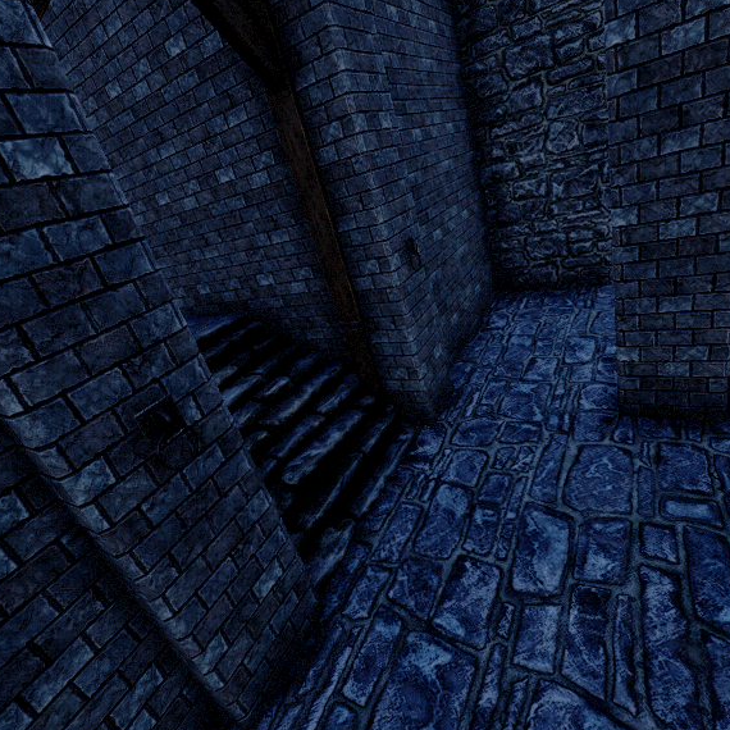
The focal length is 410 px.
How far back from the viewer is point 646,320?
4212mm

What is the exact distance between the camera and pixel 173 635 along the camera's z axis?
2.61 m

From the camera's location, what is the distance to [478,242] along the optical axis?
8.34 metres

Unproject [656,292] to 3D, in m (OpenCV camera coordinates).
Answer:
(2.93, -0.73, 4.04)

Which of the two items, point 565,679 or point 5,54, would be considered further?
point 565,679

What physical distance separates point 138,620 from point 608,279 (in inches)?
362

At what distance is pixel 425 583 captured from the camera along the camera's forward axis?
146 inches

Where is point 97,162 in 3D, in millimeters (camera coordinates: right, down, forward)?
(-1404, -1072, 2156)

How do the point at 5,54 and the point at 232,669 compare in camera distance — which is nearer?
the point at 5,54

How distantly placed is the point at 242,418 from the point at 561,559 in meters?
3.72

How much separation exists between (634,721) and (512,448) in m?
2.65

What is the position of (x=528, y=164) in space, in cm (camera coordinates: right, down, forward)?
(324, -398, 795)

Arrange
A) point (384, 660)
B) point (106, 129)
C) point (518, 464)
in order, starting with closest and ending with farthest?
point (384, 660) → point (518, 464) → point (106, 129)

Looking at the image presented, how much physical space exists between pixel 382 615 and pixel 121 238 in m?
3.46

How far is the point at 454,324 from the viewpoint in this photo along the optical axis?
283 inches

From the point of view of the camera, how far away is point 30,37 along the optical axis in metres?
1.91

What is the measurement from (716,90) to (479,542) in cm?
429

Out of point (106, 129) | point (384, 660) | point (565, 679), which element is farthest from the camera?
point (106, 129)

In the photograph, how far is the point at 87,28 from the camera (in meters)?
5.45

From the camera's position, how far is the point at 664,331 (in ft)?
13.7

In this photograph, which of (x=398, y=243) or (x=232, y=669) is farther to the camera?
(x=398, y=243)

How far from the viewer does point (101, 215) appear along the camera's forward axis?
218 cm

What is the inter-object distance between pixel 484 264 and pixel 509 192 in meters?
1.52
